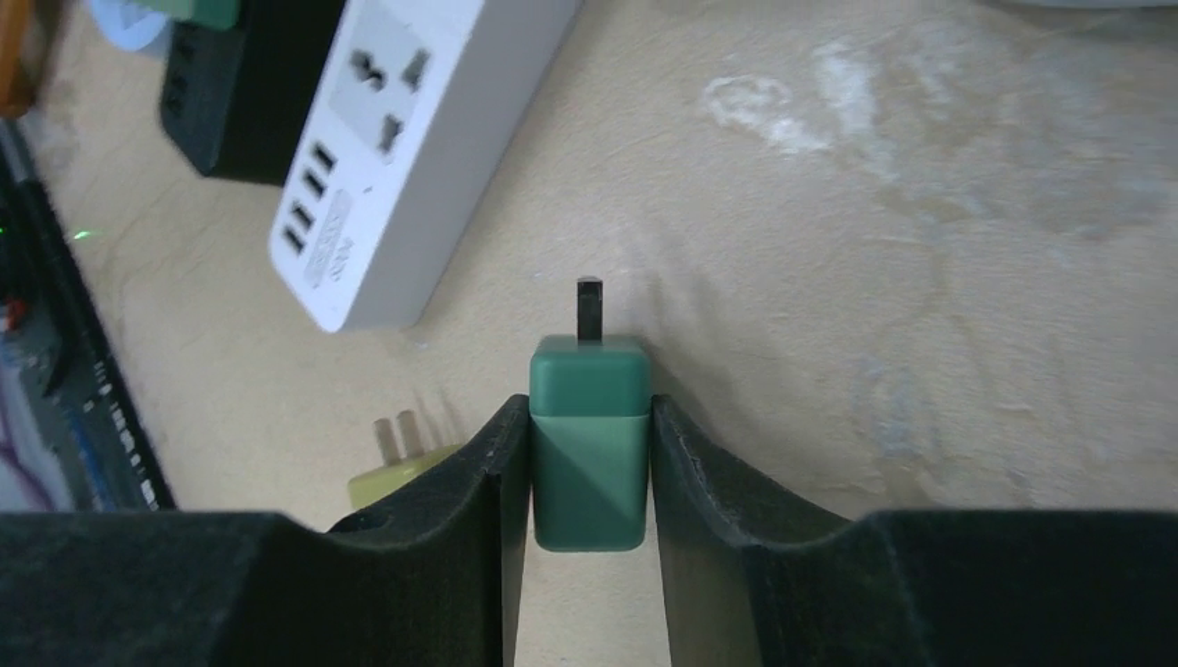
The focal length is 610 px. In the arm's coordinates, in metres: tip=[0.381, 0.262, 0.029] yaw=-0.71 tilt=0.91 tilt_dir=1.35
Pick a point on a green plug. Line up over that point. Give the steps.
Green plug: pixel (591, 368)
Spot straight below the gripper: (593, 405)
Gap right in the image ≈ 0.009 m
Gap up in the image ≈ 0.011 m
Image right, in the arm's axes = (cos(yaw), sin(yaw)) = (cos(-0.71), sin(-0.71)) = (0.758, -0.652)
Image up, in the arm's axes = (-sin(yaw), cos(yaw)) = (0.652, 0.758)
Move = gap right * image right + gap up * image up = 0.009 * (0.758, -0.652) + 0.011 * (0.652, 0.758) = (0.014, 0.002) m
New position = tip + move = (0.381, 0.262) + (0.014, 0.002) = (0.395, 0.264) m
Length of the move = sqrt(0.014^2 + 0.002^2) = 0.014 m
Lined up to begin with (within 0.02 m)? 0.014 < 0.02, so yes
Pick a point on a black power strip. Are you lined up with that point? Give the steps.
Black power strip: pixel (243, 70)
Spot straight below the gripper: (593, 405)
Gap right in the image ≈ -0.139 m
Gap up in the image ≈ 0.101 m
Image right, in the arm's axes = (cos(yaw), sin(yaw)) = (cos(-0.71), sin(-0.71)) = (0.758, -0.652)
Image up, in the arm's axes = (-sin(yaw), cos(yaw)) = (0.652, 0.758)
Move = gap right * image right + gap up * image up = -0.139 * (0.758, -0.652) + 0.101 * (0.652, 0.758) = (-0.040, 0.167) m
New position = tip + move = (0.381, 0.262) + (-0.040, 0.167) = (0.341, 0.429) m
Length of the move = sqrt((-0.040)^2 + 0.167^2) = 0.172 m
Lined up (within 0.02 m)? 0.172 >= 0.02, so no
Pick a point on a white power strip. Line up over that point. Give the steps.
White power strip: pixel (435, 68)
Spot straight below the gripper: (593, 405)
Gap right in the image ≈ -0.043 m
Gap up in the image ≈ 0.084 m
Image right, in the arm's axes = (cos(yaw), sin(yaw)) = (cos(-0.71), sin(-0.71)) = (0.758, -0.652)
Image up, in the arm's axes = (-sin(yaw), cos(yaw)) = (0.652, 0.758)
Move = gap right * image right + gap up * image up = -0.043 * (0.758, -0.652) + 0.084 * (0.652, 0.758) = (0.022, 0.092) m
New position = tip + move = (0.381, 0.262) + (0.022, 0.092) = (0.403, 0.354) m
Length of the move = sqrt(0.022^2 + 0.092^2) = 0.095 m
Lined up to begin with (within 0.02 m)? 0.095 >= 0.02, so no
